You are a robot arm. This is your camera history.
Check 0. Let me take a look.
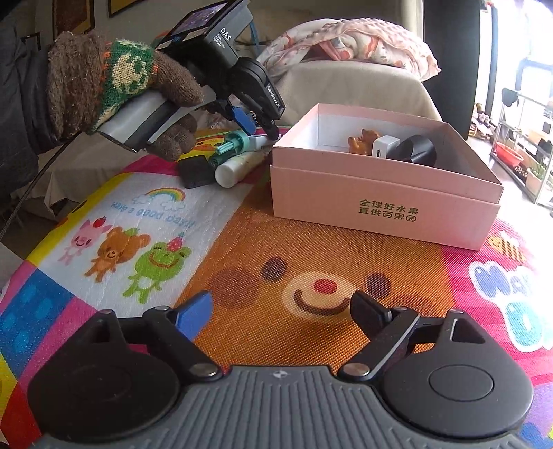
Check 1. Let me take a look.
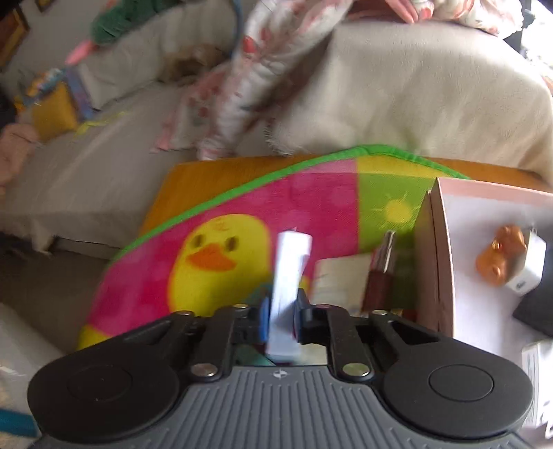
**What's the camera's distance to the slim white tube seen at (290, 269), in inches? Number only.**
5.0

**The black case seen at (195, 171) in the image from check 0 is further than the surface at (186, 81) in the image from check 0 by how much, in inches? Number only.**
5.2

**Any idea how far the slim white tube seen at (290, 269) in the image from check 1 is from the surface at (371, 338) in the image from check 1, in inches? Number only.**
2.2

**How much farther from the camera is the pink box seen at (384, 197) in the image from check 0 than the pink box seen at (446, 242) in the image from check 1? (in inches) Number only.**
2.7

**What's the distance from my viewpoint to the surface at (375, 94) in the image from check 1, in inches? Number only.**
8.0

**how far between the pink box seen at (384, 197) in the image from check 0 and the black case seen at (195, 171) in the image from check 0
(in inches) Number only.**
9.0

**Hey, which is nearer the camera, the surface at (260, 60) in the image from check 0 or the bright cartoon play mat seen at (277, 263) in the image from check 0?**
bright cartoon play mat seen at (277, 263) in the image from check 0

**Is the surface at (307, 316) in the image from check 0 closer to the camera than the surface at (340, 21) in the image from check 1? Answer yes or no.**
yes

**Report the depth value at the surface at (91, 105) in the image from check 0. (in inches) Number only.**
5.1

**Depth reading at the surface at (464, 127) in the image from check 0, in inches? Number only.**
31.1

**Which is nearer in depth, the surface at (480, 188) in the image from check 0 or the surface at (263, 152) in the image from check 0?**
surface at (480, 188) in the image from check 0

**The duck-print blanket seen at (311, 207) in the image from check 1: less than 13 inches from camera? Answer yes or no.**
yes

